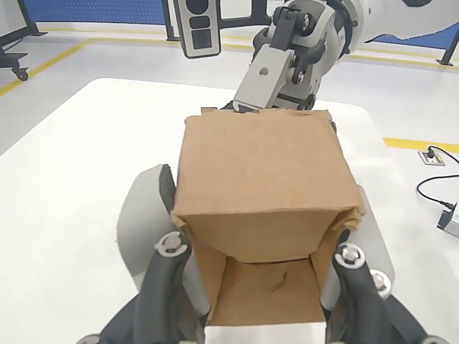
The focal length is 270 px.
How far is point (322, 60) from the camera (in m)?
0.211
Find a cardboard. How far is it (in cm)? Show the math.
Position in the image: (266, 196)
Edges: (172, 216), (360, 218)
Apparent size = √((360 − 172)² + (218 − 216)²) = 188 px
True size ≈ 6.7 cm
Distance = focal length × true size / apparent size = 270 × 6.7 / 188 = 9.6 cm
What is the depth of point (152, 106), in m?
0.504
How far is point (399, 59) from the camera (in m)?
2.833
